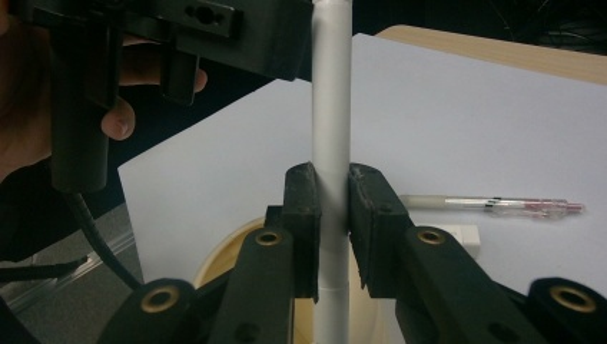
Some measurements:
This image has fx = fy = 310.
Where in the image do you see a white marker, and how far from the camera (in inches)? <329, 108>, 3.4 inches
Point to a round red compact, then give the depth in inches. I can't find the round red compact in this picture.
